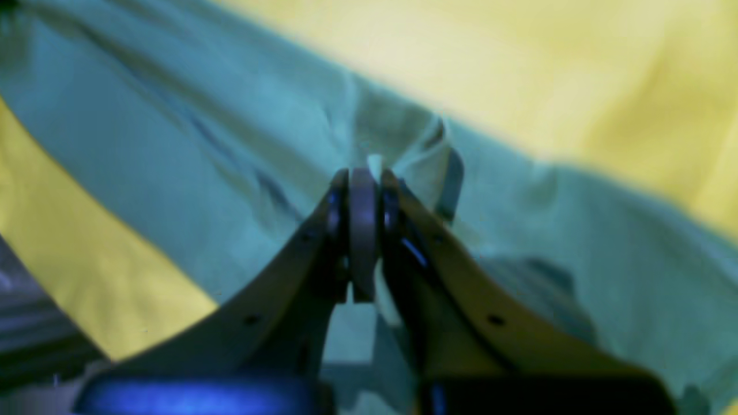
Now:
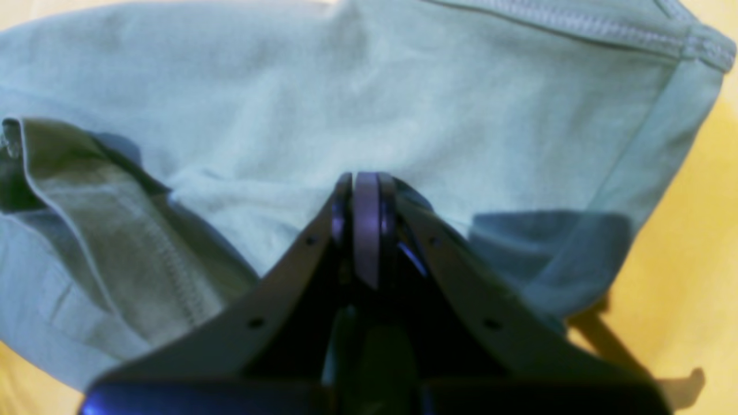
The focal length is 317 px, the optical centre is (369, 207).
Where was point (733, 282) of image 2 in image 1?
out of view
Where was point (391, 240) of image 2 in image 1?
on the gripper
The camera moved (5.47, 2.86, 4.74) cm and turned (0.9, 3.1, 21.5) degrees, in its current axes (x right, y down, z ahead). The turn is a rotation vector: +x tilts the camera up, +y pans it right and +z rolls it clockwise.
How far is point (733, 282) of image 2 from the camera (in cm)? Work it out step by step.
In image 1: out of view, so can't triangulate
Depth by eye ~ 11.1 cm
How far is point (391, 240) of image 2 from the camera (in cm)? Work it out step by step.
In image 1: it moves with the camera, so can't triangulate
Depth by eye ~ 8.8 cm
